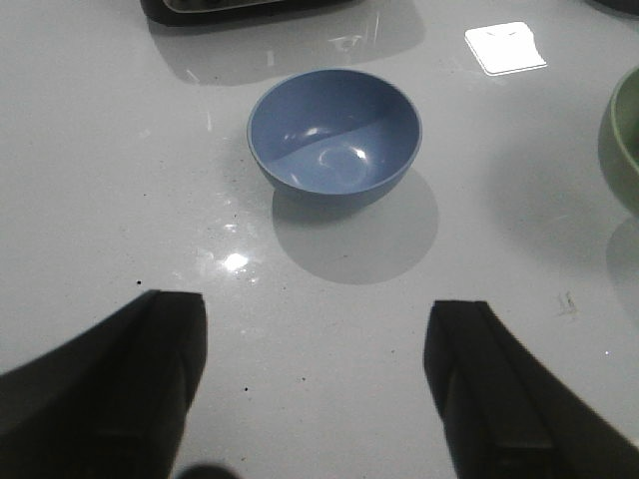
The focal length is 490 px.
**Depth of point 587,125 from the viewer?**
approx. 44.6 centimetres

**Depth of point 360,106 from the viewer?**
approx. 42.6 centimetres

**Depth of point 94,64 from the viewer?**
approx. 51.3 centimetres

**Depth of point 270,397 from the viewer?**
approx. 31.6 centimetres

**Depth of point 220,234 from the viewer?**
approx. 38.9 centimetres

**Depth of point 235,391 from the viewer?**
approx. 31.8 centimetres

